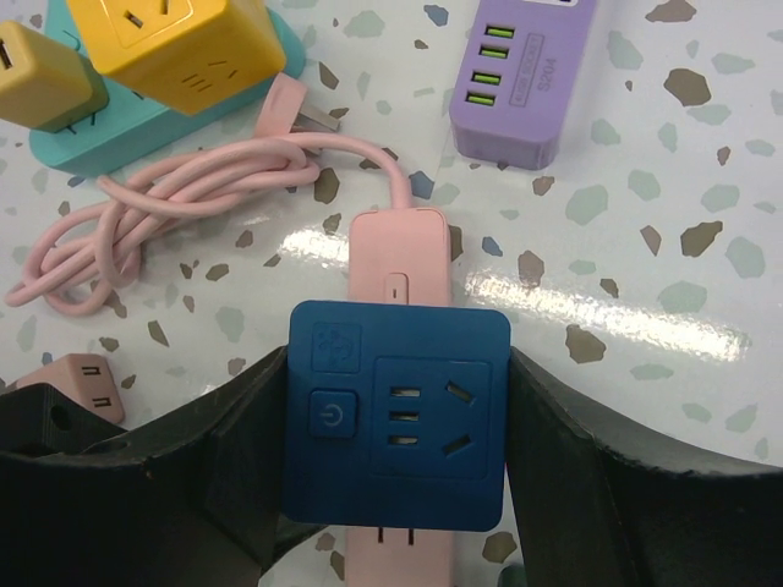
Q: how wide the blue plug block seen at (x=395, y=418) is? Use inches.
A: 2.2 inches
Q: Estimate how far from the lens the blue plug block seen at (x=395, y=418) is. Use inches.
A: 4.9 inches
